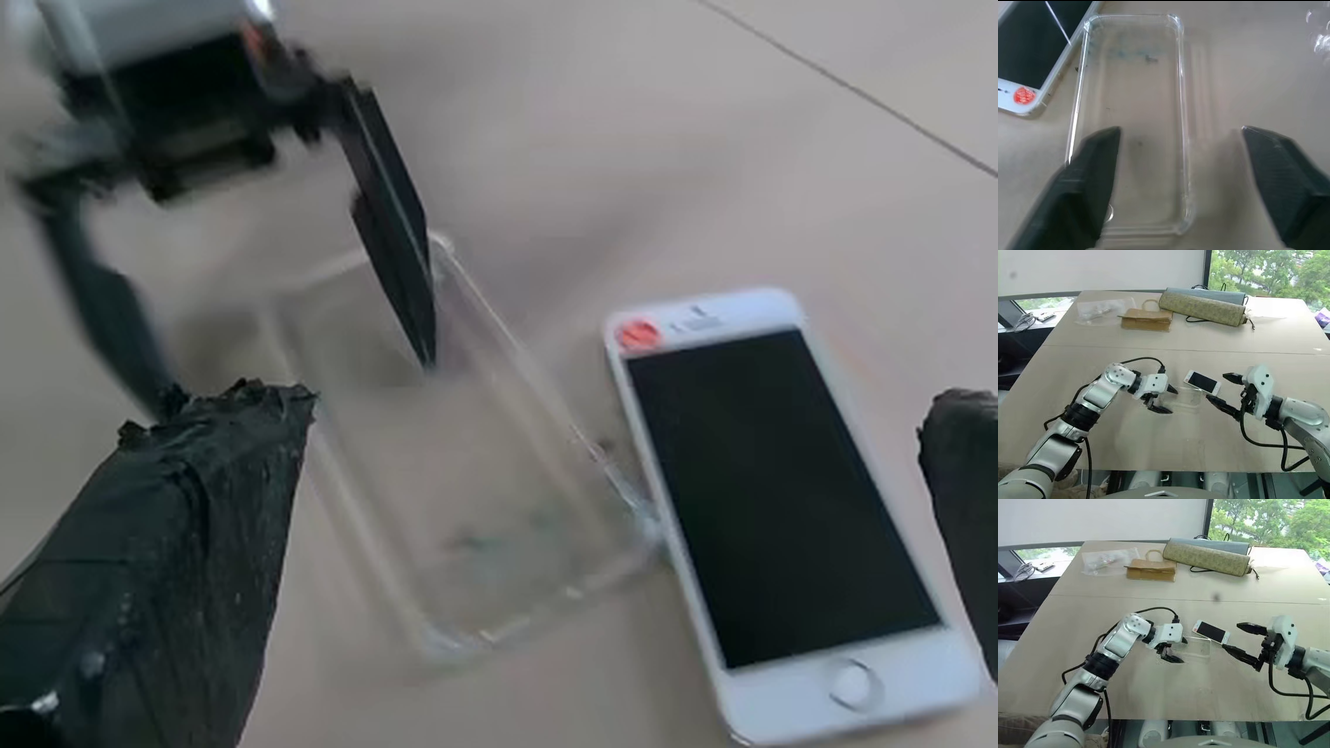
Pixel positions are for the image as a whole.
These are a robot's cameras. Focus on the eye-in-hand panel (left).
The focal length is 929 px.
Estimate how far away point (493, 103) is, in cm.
32.4
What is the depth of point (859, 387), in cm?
24.1
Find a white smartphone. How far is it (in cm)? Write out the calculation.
Position in the image: (786, 510)
Opposite edges: (669, 548), (873, 481)
Span in pixels = sqrt((873 - 669)**2 + (548 - 481)**2) = 215 px
True span ~ 5.3 cm
Depth = focal length * true span / span in pixels = 929 * 5.3 / 215 = 22.9 cm
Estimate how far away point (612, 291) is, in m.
0.27
